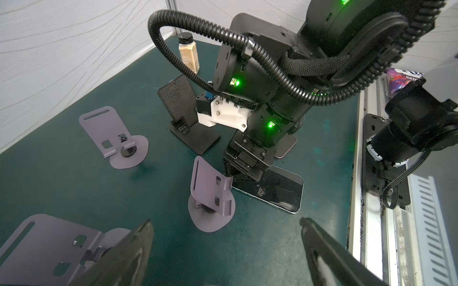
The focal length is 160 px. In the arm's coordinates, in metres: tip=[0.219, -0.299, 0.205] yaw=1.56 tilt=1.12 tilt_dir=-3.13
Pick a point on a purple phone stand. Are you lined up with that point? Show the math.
Purple phone stand: pixel (212, 201)
Where the gripper would land, going straight down: (229, 254)
Error right in the image ≈ -0.022 m
Error up in the image ≈ 0.054 m
Image right, in the arm's axes = (cos(yaw), sin(yaw)) = (cos(1.56), sin(1.56)) = (0.011, 1.000)
Image up, in the arm's axes = (-sin(yaw), cos(yaw)) = (-1.000, 0.011)
Move = error right × image right + error up × image up = -0.022 × (0.011, 1.000) + 0.054 × (-1.000, 0.011) = (-0.054, -0.021) m
New position = tip + move = (0.219, -0.299) + (-0.054, -0.021) = (0.165, -0.320) m
Distance to move = √((-0.054)² + (-0.021)²) = 0.058 m
Lined up (within 0.02 m)? 0.058 ≥ 0.02, so no
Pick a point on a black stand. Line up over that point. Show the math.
Black stand: pixel (198, 136)
Where the gripper would land, going straight down: (229, 254)
Error right in the image ≈ -0.067 m
Error up in the image ≈ 0.214 m
Image right, in the arm's axes = (cos(yaw), sin(yaw)) = (cos(1.56), sin(1.56)) = (0.011, 1.000)
Image up, in the arm's axes = (-sin(yaw), cos(yaw)) = (-1.000, 0.011)
Move = error right × image right + error up × image up = -0.067 × (0.011, 1.000) + 0.214 × (-1.000, 0.011) = (-0.215, -0.065) m
New position = tip + move = (0.219, -0.299) + (-0.215, -0.065) = (0.004, -0.364) m
Distance to move = √((-0.215)² + (-0.065)²) = 0.225 m
Lined up already (within 0.02 m)? 0.225 ≥ 0.02, so no
